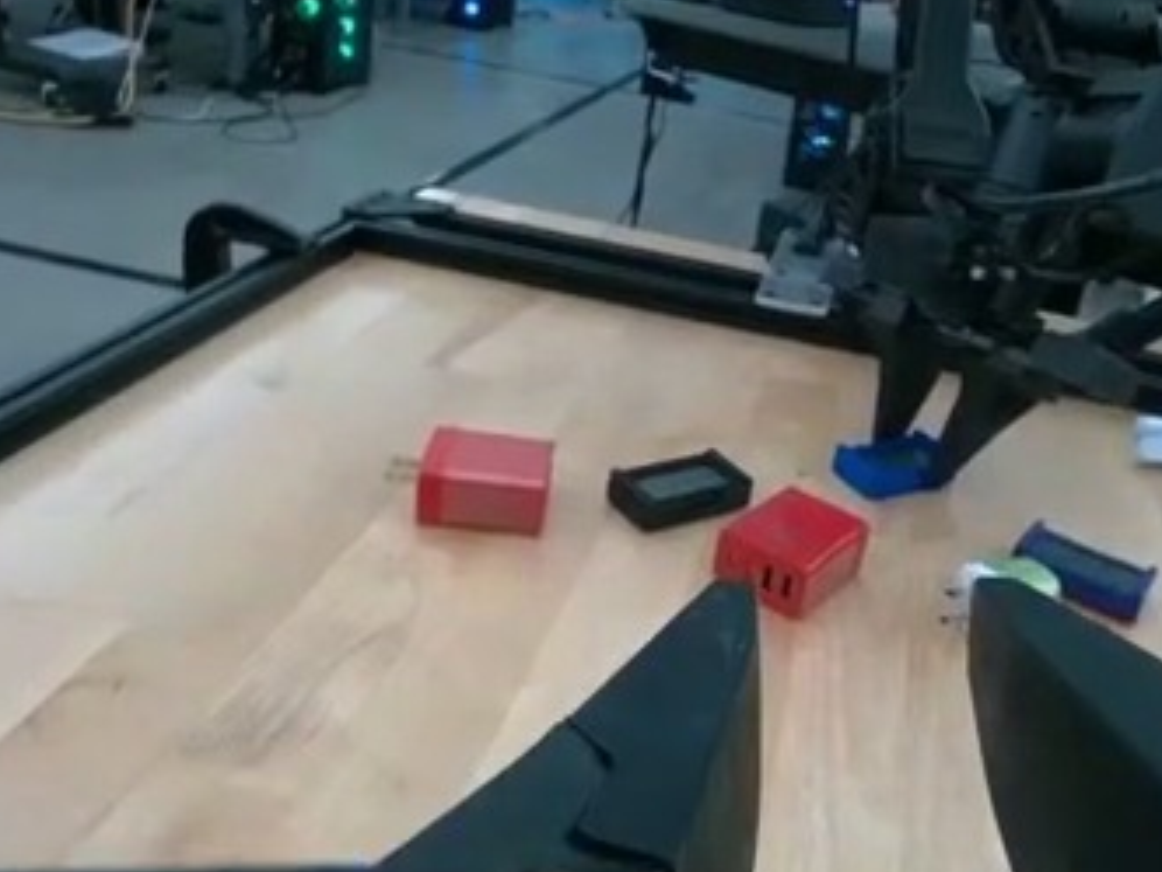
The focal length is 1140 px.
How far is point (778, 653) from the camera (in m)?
0.456
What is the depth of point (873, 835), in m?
0.374
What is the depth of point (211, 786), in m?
0.347
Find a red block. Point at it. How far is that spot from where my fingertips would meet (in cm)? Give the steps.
Where the fingertips would meet: at (859, 616), depth: about 11.0 cm
Red block: at (789, 548), depth: about 48.1 cm
Forward = object depth - fingertip depth = 48.1 - 11.0 = 37.1 cm
Right of the fingertips: about 0.5 cm
Down from the fingertips: about 3.6 cm
Total distance = sqrt(forward^2 + right^2 + down^2) = sqrt(37.1^2 + 0.5^2 + 3.6^2) = 37.3 cm
